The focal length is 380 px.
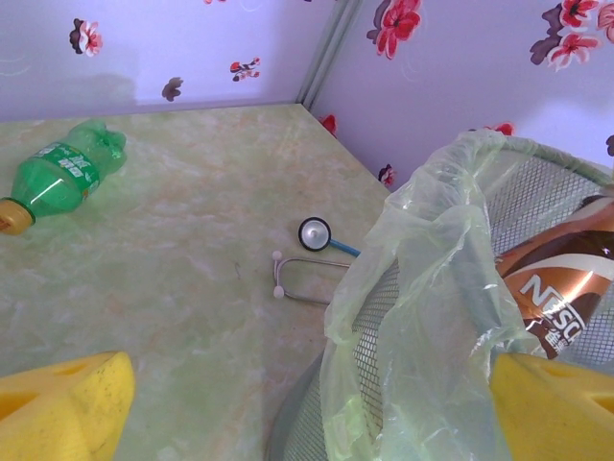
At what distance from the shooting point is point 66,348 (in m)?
0.312

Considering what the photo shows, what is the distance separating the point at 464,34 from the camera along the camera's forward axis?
590 millimetres

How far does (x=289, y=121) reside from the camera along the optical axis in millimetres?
715

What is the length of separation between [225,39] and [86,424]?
0.626m

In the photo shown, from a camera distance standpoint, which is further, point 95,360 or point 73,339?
point 73,339

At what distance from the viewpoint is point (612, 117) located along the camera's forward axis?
50.0 cm

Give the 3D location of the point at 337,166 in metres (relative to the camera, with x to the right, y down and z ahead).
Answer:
(0.054, -0.114, 0.675)

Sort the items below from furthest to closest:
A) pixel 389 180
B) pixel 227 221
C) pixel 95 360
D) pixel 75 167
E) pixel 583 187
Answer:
pixel 389 180 > pixel 227 221 > pixel 75 167 > pixel 583 187 > pixel 95 360

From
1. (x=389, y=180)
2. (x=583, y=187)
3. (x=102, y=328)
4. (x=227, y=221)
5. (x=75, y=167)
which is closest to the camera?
(x=583, y=187)

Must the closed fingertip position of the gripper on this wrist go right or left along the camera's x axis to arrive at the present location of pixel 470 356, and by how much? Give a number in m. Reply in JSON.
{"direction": "right", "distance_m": 0.041}

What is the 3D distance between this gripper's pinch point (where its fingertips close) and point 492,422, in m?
0.050

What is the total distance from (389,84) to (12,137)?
58.5cm

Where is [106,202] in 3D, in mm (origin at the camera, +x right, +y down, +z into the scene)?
(-229, -32, 427)

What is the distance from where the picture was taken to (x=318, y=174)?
25.00 inches

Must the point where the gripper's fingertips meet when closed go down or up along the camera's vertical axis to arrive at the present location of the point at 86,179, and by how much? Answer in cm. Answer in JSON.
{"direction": "up", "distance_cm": 8.2}

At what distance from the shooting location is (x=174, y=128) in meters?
0.564

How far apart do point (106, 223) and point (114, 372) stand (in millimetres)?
369

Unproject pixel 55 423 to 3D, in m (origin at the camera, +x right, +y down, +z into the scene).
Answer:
(-0.045, 0.035, 0.067)

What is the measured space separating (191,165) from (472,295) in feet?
1.583

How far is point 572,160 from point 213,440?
1.117ft

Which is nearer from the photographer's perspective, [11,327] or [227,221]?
[11,327]

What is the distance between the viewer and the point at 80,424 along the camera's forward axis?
74 mm

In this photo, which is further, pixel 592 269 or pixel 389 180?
pixel 389 180

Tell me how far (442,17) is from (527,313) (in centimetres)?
57.9

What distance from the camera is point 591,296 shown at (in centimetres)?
19.0

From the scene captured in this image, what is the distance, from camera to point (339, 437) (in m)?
0.159

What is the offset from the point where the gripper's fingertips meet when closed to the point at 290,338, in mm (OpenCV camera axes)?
(-19, 86, 308)
